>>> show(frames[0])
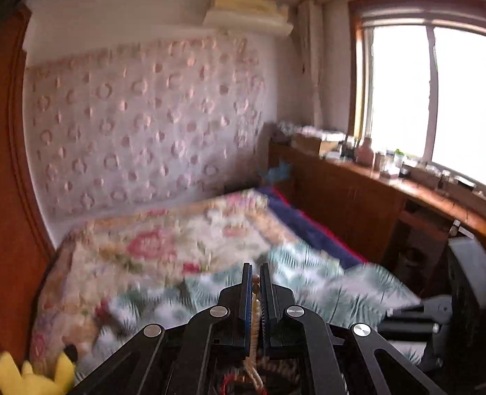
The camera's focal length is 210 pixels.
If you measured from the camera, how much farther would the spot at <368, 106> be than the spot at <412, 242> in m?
0.40 metres
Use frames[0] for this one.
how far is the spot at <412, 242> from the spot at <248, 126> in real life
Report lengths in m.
1.79 metres
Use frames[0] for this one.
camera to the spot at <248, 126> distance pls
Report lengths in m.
2.04 metres
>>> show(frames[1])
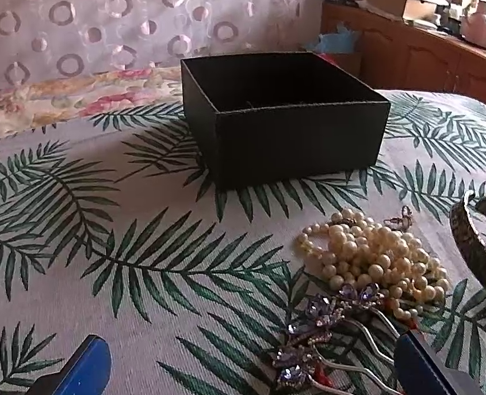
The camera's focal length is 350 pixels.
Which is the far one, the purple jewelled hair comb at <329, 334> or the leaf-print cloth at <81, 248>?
the leaf-print cloth
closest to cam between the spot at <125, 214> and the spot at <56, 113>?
the spot at <125, 214>
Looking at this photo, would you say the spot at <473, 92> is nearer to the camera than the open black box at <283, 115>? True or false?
false
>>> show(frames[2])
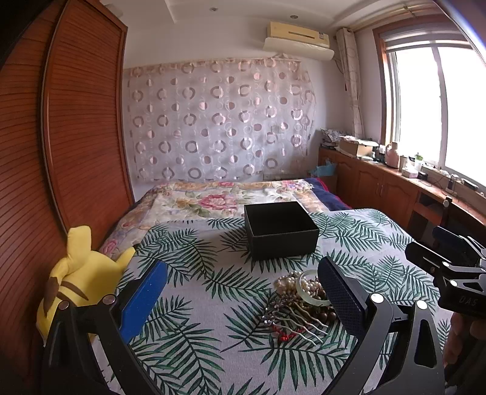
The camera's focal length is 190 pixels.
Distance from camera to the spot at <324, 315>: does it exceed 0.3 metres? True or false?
false
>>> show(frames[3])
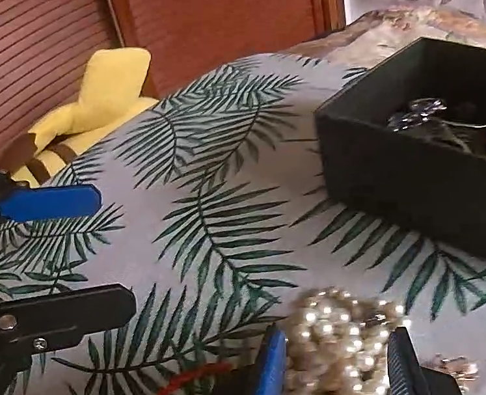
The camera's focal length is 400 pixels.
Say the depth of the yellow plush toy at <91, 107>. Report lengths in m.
0.60 metres
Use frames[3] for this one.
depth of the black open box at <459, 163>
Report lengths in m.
0.14 metres
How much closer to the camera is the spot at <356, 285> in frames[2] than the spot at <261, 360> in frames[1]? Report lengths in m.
0.07 metres
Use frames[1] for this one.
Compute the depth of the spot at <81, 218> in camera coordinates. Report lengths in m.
0.21 metres
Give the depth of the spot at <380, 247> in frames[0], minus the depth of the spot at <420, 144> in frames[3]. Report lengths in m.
1.06 metres
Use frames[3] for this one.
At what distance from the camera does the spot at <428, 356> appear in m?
0.14 metres
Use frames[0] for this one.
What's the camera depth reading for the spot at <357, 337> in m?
0.05 metres
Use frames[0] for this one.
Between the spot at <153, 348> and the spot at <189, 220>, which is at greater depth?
the spot at <189, 220>
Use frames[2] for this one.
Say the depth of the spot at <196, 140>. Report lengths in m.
1.99 metres
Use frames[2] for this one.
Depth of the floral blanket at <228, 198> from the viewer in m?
1.31 metres
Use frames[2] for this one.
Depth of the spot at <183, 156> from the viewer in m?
2.04 metres
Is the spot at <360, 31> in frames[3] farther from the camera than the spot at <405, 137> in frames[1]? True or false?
true
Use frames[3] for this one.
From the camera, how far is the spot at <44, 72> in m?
0.77 metres
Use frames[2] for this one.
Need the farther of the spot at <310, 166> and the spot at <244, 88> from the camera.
the spot at <310, 166>
